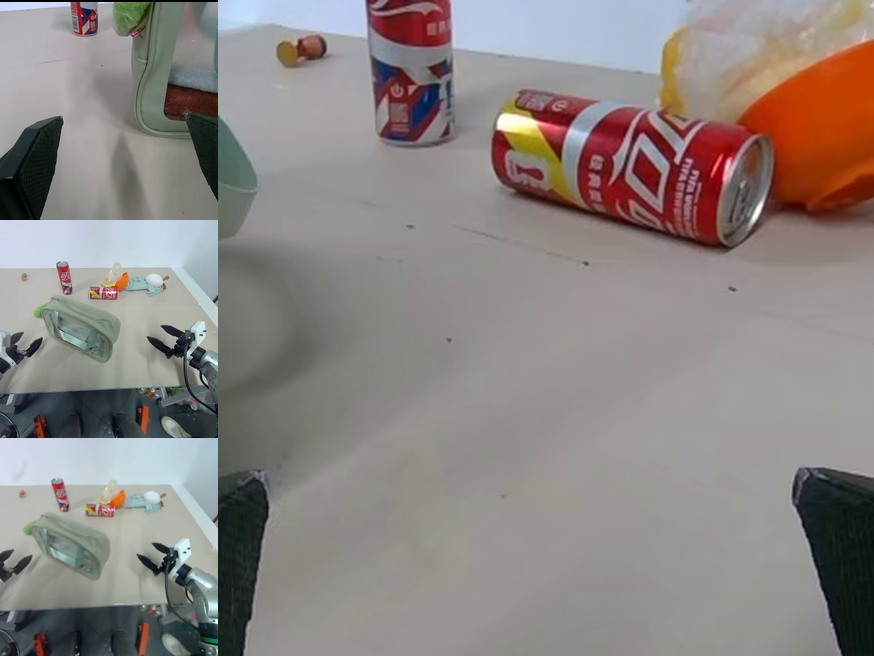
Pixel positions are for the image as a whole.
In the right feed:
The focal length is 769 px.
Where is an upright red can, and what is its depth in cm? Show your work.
Location: (405, 31)
Edge pixels: (370, 50), (452, 47)
Size in pixels = √((452 − 370)² + (50 − 47)²) = 82 px
Physical size ≈ 5.2 cm
Depth = focal length × physical size ÷ size in pixels = 769 × 5.2 ÷ 82 = 48.8 cm
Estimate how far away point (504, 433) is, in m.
0.247
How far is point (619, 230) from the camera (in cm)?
37.7
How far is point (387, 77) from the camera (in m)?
0.493
